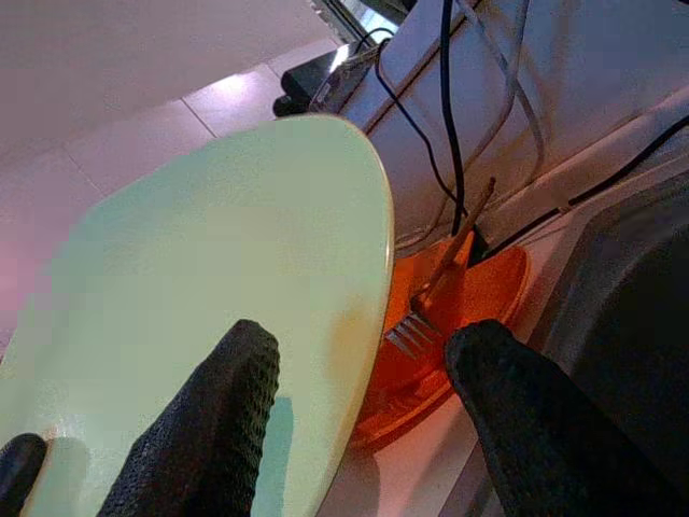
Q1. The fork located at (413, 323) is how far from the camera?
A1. 334 mm

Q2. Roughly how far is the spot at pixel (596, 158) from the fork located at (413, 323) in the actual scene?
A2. 213 mm

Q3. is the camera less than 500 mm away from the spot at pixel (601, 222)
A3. Yes

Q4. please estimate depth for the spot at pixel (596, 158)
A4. 365 mm

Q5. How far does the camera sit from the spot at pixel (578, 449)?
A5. 65 mm

